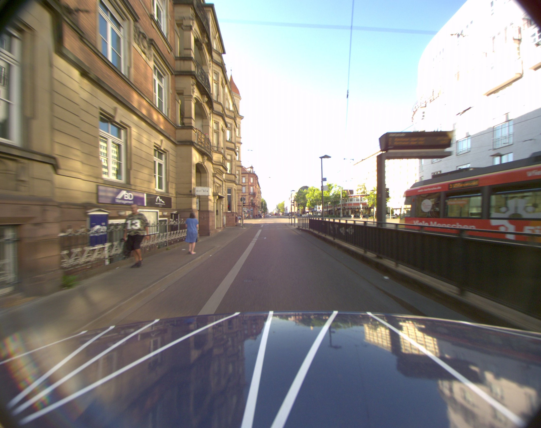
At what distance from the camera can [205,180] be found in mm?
13583

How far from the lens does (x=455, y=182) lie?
27.6 ft

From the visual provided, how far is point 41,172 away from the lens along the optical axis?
3.57 m

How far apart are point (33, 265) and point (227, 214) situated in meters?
19.4

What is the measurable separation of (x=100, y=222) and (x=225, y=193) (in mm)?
16538

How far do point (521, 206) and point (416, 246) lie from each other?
240 inches

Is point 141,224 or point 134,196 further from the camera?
point 134,196

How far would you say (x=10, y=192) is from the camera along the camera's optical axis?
10.3 ft

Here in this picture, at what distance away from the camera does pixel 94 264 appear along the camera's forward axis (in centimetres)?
468

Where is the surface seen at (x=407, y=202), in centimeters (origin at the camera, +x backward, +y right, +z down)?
(-1168, 835, -84)

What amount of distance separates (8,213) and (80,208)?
2557mm

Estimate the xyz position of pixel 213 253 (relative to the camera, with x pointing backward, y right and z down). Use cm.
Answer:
(-835, -256, 162)

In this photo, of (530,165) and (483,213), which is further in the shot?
(483,213)

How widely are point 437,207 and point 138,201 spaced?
1498 centimetres

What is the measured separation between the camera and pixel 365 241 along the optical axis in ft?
17.6

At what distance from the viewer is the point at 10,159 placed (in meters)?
3.09

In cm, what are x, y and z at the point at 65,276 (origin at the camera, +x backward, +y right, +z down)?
(-457, -495, 145)

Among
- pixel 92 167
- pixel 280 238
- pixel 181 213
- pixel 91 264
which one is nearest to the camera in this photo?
pixel 91 264

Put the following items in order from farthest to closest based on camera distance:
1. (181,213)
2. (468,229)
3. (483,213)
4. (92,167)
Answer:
(181,213)
(468,229)
(483,213)
(92,167)

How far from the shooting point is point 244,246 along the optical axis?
990cm

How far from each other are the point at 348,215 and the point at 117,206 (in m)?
74.0

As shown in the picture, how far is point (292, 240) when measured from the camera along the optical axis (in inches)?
466

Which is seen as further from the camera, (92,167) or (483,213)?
(483,213)
